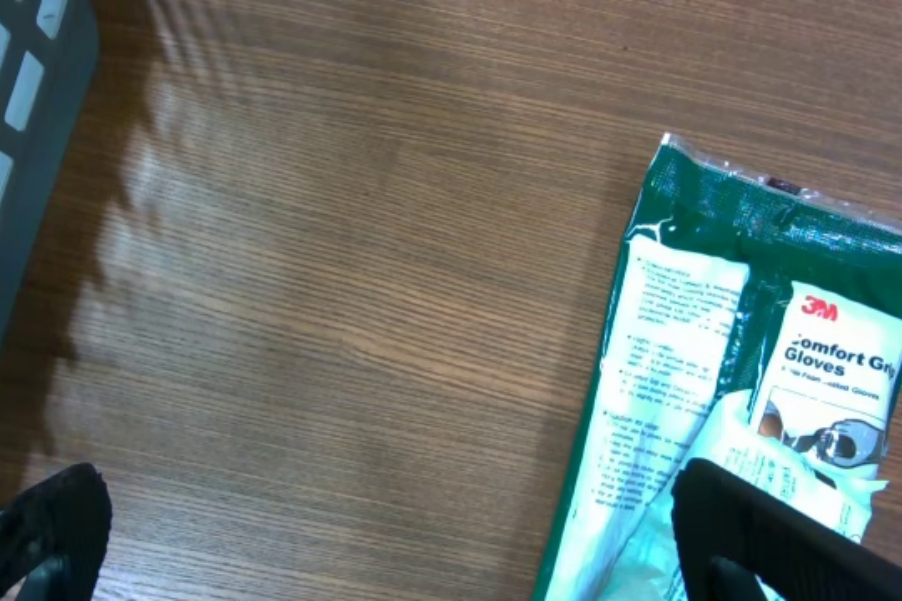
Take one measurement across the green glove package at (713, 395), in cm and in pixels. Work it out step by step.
Physical size ≈ 12.8 cm
Edges: (597, 366), (886, 439)
Size in pixels = √((886 - 597)² + (439 - 366)²) = 298 px
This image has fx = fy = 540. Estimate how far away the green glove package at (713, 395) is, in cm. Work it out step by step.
Distance from the camera = focal length × physical size / size in pixels = 540 × 12.8 / 298 = 23.2 cm
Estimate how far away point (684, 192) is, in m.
0.240
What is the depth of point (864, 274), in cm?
24.2
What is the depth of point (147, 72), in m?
0.247
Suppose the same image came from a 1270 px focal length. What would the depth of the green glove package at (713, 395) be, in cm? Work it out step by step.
Distance from the camera = focal length × physical size / size in pixels = 1270 × 12.8 / 298 = 54.6 cm
